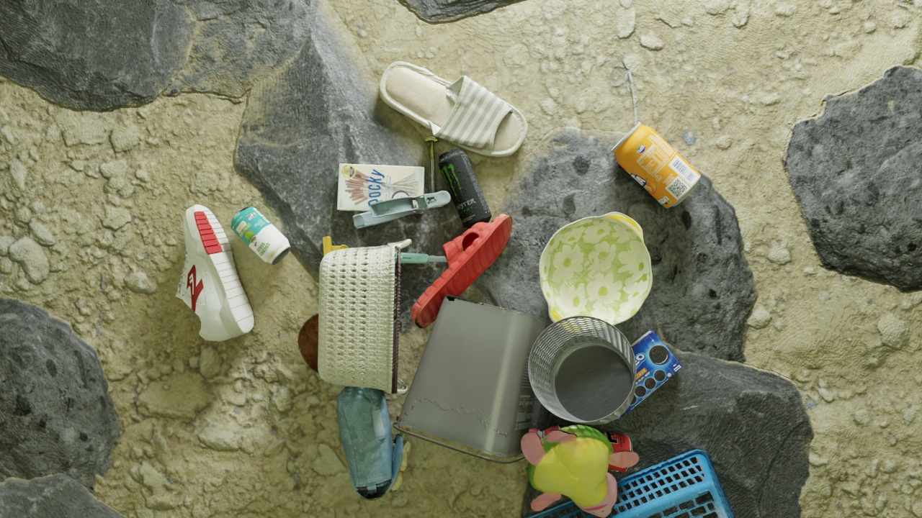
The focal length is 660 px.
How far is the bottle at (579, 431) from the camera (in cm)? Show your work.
Edges: (528, 431), (637, 457)
True span across the view ~ 19.3 cm
Span in pixels = sqrt((637 - 528)**2 + (457 - 431)**2) = 112 px
Distance = focal length * true span / span in pixels = 660 * 19.3 / 112 = 113.7 cm
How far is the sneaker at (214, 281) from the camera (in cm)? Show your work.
Edges: (187, 209), (230, 339)
True span across the view ~ 23.6 cm
Span in pixels = sqrt((230 - 187)**2 + (339 - 209)**2) = 137 px
Distance = focal length * true span / span in pixels = 660 * 23.6 / 137 = 113.7 cm
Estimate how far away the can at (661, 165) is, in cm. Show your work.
Edges: (624, 136), (687, 195)
True span across the view ~ 14.7 cm
Span in pixels = sqrt((687 - 624)**2 + (195 - 136)**2) = 86 px
Distance = focal length * true span / span in pixels = 660 * 14.7 / 86 = 112.8 cm
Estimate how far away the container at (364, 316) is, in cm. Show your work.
Edges: (366, 246), (362, 387)
True span across the view ~ 22.9 cm
Span in pixels = sqrt((366 - 362)**2 + (387 - 246)**2) = 141 px
Distance = focal length * true span / span in pixels = 660 * 22.9 / 141 = 107.2 cm
